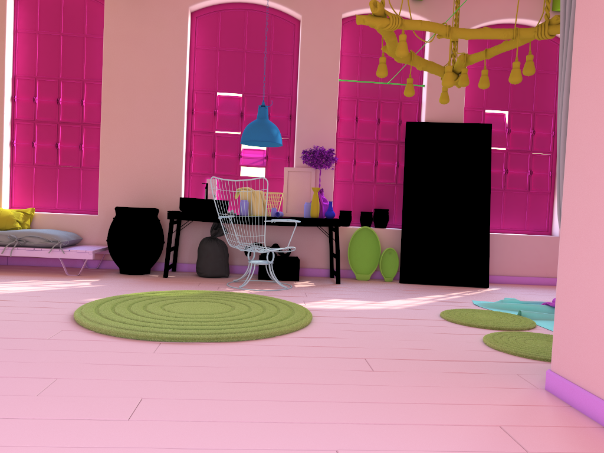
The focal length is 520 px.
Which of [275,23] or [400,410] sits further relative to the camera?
[275,23]

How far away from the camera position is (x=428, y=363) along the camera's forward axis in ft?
10.6

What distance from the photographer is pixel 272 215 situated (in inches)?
262

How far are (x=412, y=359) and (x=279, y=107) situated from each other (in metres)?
4.86

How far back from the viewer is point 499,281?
24.3 ft

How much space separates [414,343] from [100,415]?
87.8 inches

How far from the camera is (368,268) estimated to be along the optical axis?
716 cm

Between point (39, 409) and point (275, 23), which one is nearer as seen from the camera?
point (39, 409)

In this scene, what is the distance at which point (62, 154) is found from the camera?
7.10 meters

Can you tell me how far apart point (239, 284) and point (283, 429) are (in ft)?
13.2

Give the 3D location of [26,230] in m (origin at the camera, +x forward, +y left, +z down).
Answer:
(6.26, 3.29, -0.02)

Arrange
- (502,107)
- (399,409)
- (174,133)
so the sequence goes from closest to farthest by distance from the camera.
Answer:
(399,409) < (174,133) < (502,107)

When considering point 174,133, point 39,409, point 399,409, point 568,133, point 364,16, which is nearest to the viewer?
point 39,409

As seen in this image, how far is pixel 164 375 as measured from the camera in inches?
109

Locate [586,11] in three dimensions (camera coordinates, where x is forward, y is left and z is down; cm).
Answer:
(263, -143, -111)

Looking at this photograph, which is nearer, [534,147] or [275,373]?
[275,373]

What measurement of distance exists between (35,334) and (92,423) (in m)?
1.60

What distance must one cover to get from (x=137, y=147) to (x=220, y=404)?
5.29 m

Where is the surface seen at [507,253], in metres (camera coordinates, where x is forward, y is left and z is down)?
(7.42, -2.92, 0.30)

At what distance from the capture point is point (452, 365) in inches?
126

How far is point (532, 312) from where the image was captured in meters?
4.83

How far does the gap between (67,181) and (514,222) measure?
6.34m

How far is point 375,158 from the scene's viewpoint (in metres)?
7.42
